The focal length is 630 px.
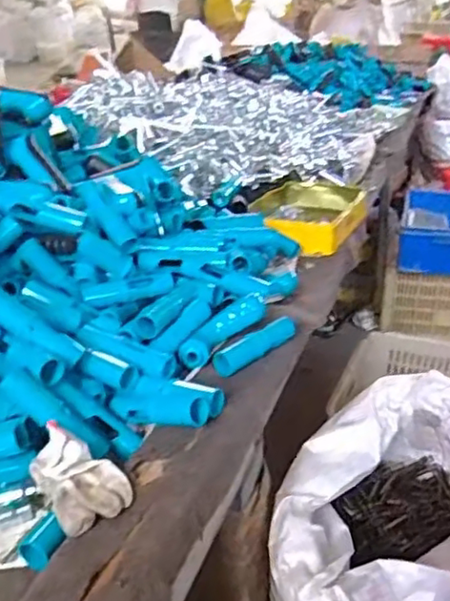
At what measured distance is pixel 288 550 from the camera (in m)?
0.752

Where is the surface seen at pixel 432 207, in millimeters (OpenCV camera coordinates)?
(703, -314, 2151)

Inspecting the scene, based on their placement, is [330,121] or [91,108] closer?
[91,108]

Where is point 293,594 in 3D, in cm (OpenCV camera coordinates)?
(7.8, 33.8, 70.5)

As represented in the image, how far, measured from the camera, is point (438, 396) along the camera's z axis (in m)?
0.899

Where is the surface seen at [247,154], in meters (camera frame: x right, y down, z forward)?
(0.054, -0.342, 1.521)

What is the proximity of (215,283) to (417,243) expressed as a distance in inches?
48.58

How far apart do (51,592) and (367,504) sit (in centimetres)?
64.8

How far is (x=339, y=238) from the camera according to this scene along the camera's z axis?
1214 mm

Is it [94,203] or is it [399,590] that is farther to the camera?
[94,203]

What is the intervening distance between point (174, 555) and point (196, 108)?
4.041 feet

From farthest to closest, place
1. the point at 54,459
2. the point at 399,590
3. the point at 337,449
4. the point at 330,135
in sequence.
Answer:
the point at 330,135 > the point at 337,449 > the point at 399,590 > the point at 54,459

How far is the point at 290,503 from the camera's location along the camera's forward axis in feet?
2.590

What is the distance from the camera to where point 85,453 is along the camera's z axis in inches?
22.81

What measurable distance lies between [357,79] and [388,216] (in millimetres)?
766

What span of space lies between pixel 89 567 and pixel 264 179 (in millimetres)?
1053

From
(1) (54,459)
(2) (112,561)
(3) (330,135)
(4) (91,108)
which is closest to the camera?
(2) (112,561)

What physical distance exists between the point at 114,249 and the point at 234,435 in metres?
0.307

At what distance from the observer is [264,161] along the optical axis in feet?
4.979

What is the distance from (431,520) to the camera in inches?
37.06

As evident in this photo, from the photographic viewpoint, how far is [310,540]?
0.757m

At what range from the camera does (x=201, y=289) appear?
0.848m
